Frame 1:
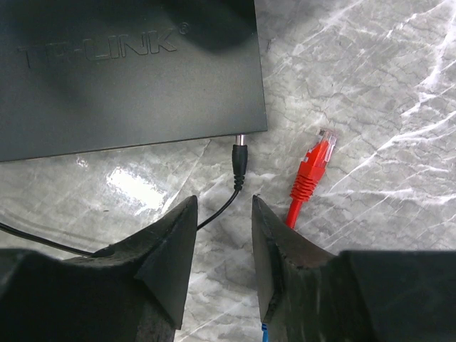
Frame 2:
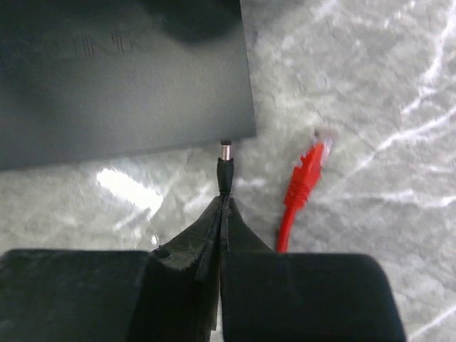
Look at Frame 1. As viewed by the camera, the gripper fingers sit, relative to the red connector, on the left.
